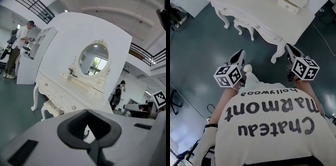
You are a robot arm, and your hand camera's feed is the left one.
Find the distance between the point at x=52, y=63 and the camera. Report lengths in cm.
111.9 centimetres
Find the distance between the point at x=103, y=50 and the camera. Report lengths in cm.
74.5 centimetres
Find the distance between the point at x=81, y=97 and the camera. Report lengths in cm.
40.1 centimetres
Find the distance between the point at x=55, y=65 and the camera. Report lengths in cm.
108.2 centimetres
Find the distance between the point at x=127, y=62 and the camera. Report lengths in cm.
186.9 centimetres
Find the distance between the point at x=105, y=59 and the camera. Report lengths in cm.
73.6 centimetres
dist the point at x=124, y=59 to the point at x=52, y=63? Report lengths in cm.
142.1 centimetres
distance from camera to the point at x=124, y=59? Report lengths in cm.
63.4 centimetres
